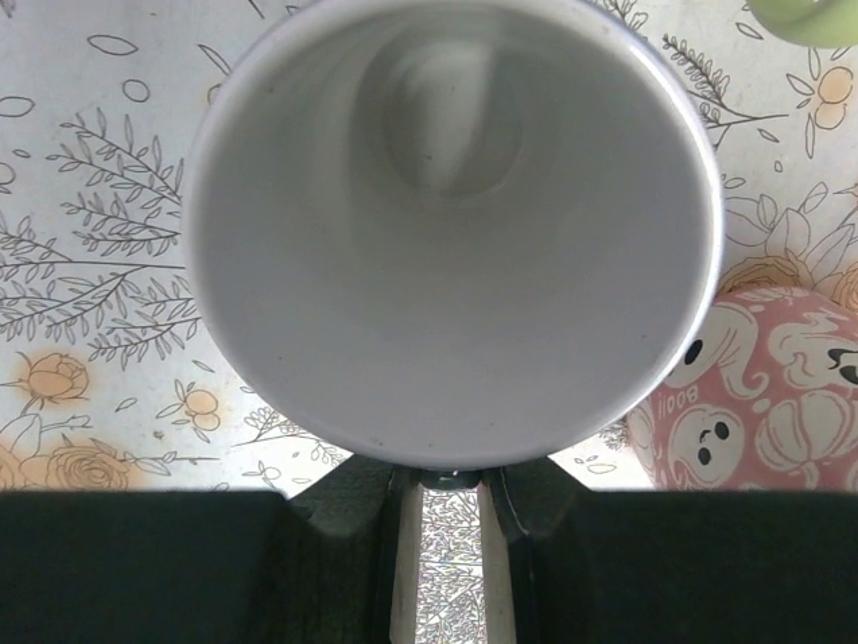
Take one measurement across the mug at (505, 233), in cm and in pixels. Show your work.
Actual span ≈ 7.2 cm
Opposite edges: (185, 233), (722, 233)
Apparent span = 722 - 185 = 537 px
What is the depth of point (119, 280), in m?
0.173
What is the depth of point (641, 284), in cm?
9.3
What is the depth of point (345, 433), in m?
0.087
